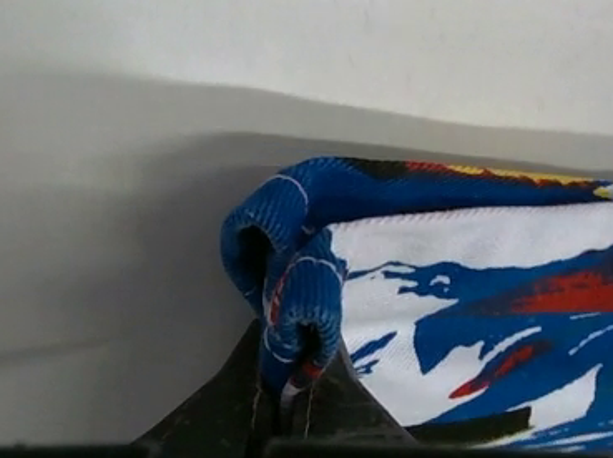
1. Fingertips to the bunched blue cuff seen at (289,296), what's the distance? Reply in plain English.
Straight-line range from the fingertips to the bunched blue cuff seen at (289,296): 1.4 in.
